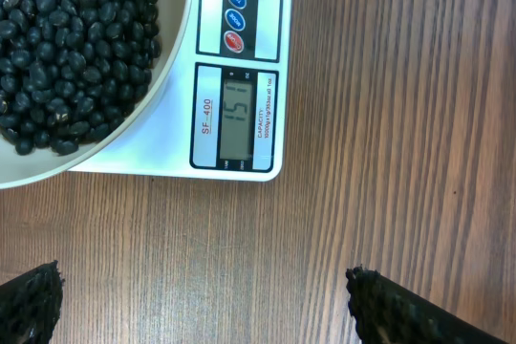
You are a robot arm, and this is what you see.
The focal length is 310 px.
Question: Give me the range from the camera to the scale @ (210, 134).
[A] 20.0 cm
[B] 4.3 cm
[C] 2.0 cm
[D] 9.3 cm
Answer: [A] 20.0 cm

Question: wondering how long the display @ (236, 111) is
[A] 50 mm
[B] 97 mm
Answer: [A] 50 mm

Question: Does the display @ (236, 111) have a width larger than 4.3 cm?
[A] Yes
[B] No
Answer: [B] No

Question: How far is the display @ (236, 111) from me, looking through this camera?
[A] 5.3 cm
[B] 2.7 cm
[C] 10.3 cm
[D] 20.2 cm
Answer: [D] 20.2 cm

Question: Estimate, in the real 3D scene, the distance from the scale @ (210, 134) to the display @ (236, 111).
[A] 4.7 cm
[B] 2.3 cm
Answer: [B] 2.3 cm

